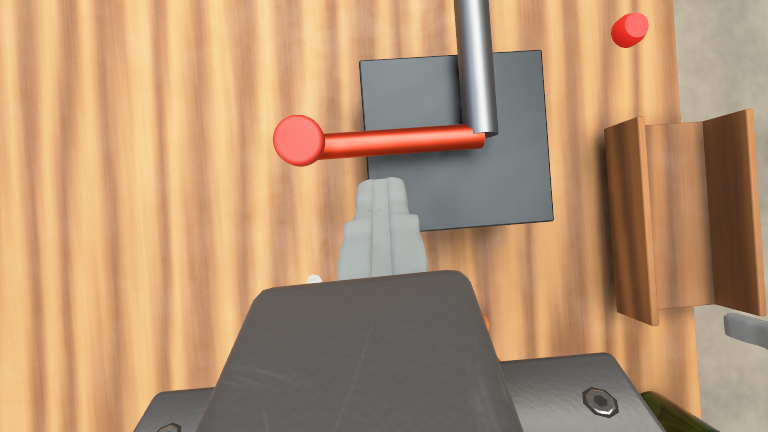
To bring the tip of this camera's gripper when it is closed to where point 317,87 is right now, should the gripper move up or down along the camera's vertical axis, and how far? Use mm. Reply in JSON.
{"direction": "up", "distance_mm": 145}

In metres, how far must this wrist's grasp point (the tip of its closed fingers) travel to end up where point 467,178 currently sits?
0.178

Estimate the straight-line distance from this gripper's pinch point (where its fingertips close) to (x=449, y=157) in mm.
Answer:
174

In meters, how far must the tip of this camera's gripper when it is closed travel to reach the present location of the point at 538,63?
0.252

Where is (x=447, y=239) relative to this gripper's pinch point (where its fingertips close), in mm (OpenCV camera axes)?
(79, 39, 269)

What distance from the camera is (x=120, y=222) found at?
1.383 feet

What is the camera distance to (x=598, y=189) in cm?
44.4

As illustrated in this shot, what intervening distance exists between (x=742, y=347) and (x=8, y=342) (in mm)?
1974

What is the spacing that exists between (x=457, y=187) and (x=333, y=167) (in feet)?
0.554

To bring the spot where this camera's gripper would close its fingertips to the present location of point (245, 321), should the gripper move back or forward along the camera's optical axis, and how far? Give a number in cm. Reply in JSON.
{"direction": "back", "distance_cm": 12.2}

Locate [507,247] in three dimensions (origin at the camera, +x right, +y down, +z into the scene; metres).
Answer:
(0.153, 0.039, 0.440)

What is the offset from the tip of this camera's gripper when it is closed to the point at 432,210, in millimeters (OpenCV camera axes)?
(45, 5, 157)

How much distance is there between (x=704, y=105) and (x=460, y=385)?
68.47 inches

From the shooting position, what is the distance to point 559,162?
17.41 inches

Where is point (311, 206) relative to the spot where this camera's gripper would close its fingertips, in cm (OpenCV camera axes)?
(-8.7, -0.1, 26.2)

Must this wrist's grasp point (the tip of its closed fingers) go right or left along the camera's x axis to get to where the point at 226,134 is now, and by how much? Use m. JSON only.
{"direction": "left", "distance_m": 0.188}

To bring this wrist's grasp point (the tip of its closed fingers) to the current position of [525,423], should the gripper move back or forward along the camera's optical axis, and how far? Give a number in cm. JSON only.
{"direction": "back", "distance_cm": 11.7}

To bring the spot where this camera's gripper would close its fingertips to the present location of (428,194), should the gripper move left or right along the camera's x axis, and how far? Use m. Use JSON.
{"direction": "right", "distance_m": 0.041}

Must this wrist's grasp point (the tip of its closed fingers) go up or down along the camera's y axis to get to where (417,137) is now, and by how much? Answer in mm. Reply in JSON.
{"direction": "up", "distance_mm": 55}

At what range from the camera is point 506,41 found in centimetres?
43.9
